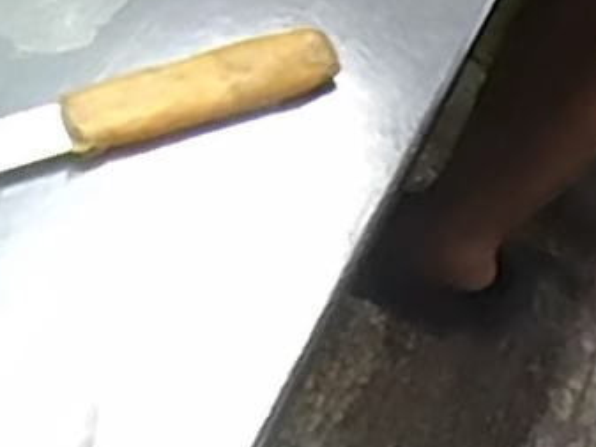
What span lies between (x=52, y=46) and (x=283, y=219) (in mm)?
119

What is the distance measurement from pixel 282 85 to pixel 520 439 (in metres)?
0.81

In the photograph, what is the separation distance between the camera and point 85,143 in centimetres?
45.2

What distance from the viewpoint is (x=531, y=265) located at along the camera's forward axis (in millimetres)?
1294

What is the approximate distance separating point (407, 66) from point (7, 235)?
176 millimetres

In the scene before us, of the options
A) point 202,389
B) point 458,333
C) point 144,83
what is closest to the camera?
point 202,389

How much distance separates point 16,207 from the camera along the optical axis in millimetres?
446

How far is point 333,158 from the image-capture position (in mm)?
475

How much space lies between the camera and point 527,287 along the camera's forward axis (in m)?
1.28

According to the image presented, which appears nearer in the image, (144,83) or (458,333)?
(144,83)

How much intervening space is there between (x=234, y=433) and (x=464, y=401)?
82.2 cm

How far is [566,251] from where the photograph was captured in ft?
4.33

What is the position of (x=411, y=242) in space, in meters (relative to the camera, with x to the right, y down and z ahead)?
(0.115, 0.020, 1.255)

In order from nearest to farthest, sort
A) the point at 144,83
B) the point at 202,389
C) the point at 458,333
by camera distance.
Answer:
the point at 202,389 → the point at 144,83 → the point at 458,333

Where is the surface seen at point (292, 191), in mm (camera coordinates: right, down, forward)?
(-2, -12, 466)

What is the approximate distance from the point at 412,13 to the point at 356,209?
103 mm

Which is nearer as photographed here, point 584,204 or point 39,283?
point 39,283

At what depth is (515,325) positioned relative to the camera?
1.26m

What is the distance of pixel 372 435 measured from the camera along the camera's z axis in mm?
1189

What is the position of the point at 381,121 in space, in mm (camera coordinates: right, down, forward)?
(33, -40, 483)

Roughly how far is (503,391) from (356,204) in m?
0.80

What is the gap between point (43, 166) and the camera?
1.478 feet
